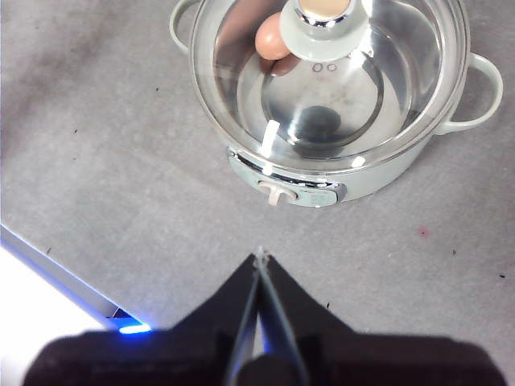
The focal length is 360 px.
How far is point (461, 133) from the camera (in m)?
0.419
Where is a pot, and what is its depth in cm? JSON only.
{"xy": [378, 174], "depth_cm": 32.0}
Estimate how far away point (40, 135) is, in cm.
48.9
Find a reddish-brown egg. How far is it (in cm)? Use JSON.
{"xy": [269, 36], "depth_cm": 38.4}
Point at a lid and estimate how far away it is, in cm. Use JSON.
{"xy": [378, 72], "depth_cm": 41.3}
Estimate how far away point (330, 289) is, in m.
0.403
